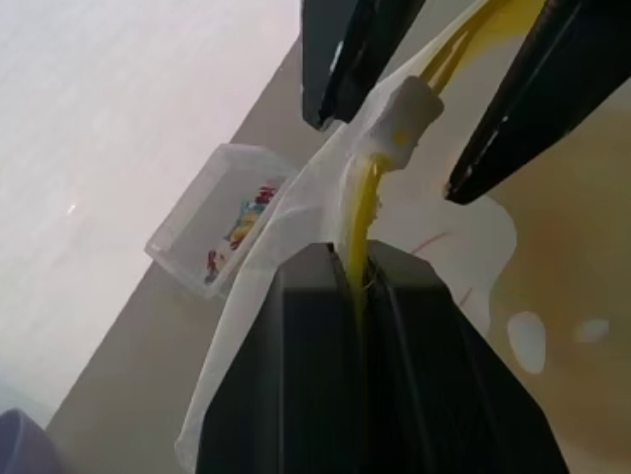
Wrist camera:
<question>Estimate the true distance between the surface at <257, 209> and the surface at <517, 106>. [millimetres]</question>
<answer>457 millimetres</answer>
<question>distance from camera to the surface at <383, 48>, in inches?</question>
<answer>3.2 inches</answer>
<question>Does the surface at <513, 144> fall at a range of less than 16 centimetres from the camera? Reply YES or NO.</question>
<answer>YES</answer>
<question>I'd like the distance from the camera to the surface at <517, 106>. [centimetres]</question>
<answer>8.5 centimetres</answer>
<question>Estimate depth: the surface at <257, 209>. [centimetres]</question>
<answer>53.6 centimetres</answer>
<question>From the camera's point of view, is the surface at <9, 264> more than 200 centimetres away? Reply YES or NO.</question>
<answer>NO</answer>
